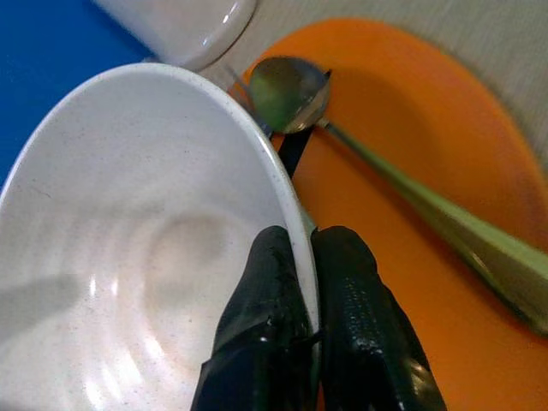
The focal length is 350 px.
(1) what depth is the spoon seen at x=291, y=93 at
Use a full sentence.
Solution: The photo places the spoon seen at x=291, y=93 at a depth of 186mm.
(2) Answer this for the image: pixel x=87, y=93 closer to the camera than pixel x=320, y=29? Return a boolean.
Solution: True
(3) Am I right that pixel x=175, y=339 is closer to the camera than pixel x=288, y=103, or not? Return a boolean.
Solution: True
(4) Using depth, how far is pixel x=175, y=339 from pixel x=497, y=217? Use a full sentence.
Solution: In the real scene, pixel x=175, y=339 and pixel x=497, y=217 are separated by 136mm, point to point.
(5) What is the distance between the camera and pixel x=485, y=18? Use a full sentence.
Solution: The camera depth at pixel x=485, y=18 is 161mm.
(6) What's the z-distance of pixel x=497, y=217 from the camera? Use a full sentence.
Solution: From the lens, pixel x=497, y=217 is about 124mm away.
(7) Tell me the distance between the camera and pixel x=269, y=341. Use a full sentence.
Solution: Measured from the camera, pixel x=269, y=341 is 60mm away.
